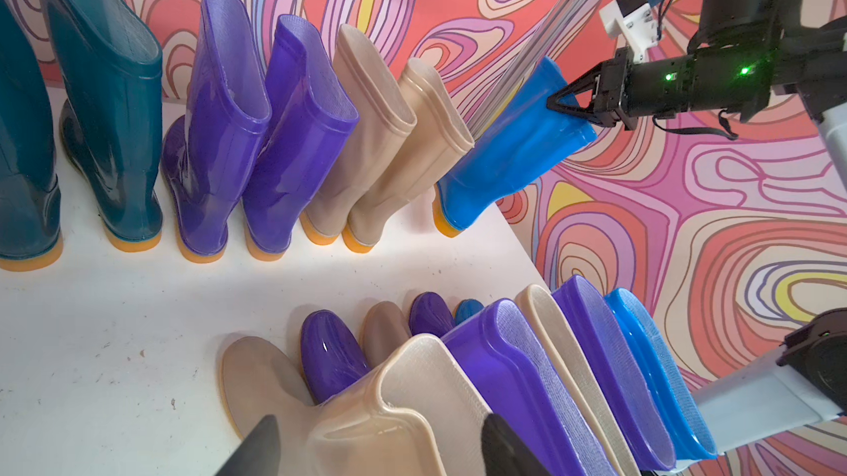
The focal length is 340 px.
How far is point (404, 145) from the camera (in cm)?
45.8
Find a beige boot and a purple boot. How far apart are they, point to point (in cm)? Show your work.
Beige boot: at (440, 140), depth ≈ 42.4 cm
Purple boot: at (214, 140), depth ≈ 29.5 cm
Offset in the image plane ≈ 22.6 cm
Depth offset = 42.4 - 29.5 = 12.9 cm
Distance = √(offset in the image plane² + depth offset²) = √(22.6² + 12.9²) = 26.0 cm
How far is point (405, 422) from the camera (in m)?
0.191
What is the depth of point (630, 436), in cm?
28.1
